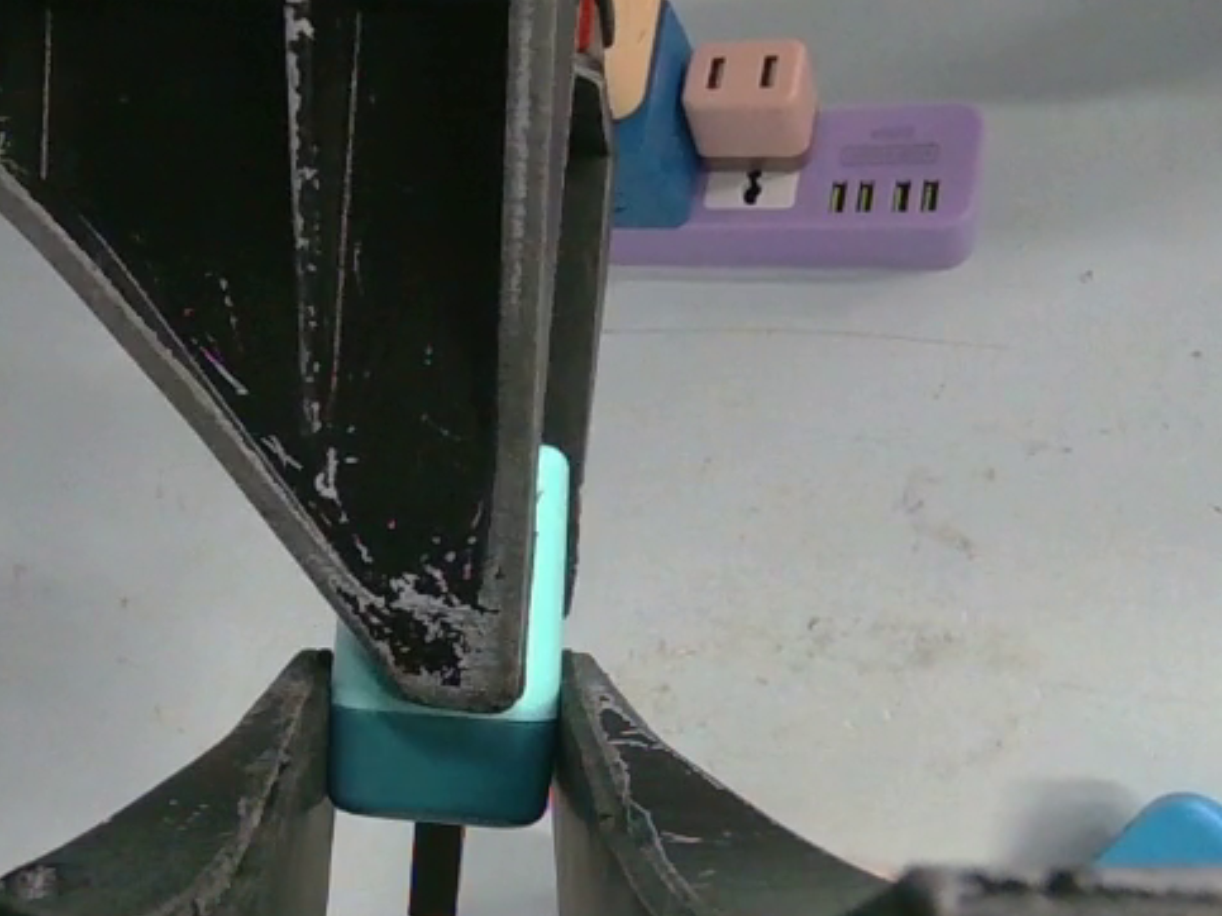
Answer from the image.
> To carry the long purple plastic power strip over to the blue cube adapter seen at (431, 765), should the arm head toward the right side of the frame?
no
> Which image direction, right or left, takes a centred tool toward the long purple plastic power strip?
right
